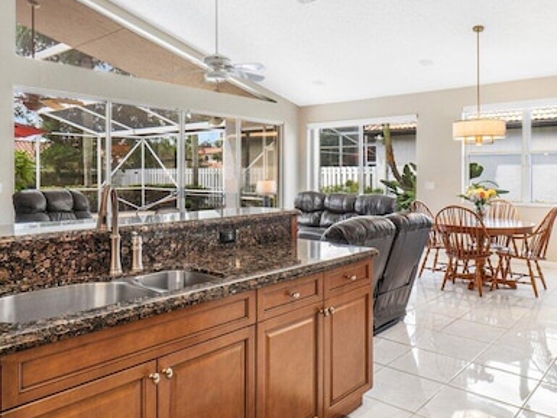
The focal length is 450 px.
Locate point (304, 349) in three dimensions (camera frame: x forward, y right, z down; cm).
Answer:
(210, 13, 64)

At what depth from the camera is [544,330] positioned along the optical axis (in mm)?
3668

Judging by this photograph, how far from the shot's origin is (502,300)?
458 centimetres

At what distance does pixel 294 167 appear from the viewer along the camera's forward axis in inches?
351

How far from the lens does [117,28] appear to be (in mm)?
6386

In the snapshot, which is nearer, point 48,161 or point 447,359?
point 447,359

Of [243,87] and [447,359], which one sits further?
[243,87]

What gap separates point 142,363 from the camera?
1498 millimetres

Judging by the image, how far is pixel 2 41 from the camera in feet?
17.1

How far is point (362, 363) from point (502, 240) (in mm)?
3535

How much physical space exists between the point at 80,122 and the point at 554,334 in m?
5.99

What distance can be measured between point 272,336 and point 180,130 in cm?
568

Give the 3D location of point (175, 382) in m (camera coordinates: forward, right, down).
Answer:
(1.59, -0.34, 0.58)

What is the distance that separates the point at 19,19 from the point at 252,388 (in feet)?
18.2

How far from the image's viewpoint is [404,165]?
7.67 m

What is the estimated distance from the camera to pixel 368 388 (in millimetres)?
2551

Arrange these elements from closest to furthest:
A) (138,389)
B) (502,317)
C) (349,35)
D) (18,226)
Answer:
(138,389)
(18,226)
(502,317)
(349,35)

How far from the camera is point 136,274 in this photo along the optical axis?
2038 mm

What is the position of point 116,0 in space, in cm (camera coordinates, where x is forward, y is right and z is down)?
(608, -216, -281)

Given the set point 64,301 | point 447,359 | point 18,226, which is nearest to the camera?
point 64,301

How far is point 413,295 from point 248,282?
3.50 meters

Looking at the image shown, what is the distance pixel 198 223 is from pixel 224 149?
18.1 ft

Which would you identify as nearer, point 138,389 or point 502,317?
point 138,389
